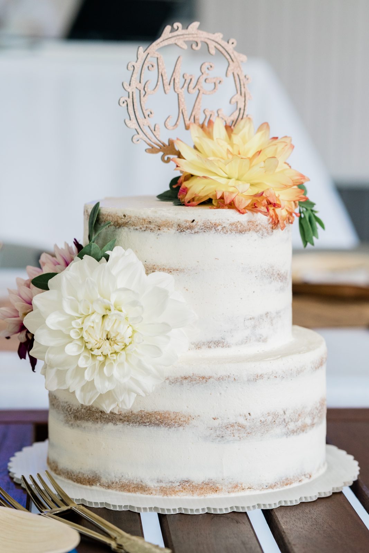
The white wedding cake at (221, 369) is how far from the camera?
Depth: 27.6 inches.

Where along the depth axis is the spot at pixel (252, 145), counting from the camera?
It's about 28.7 inches away.

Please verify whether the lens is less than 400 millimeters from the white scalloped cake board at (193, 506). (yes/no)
no

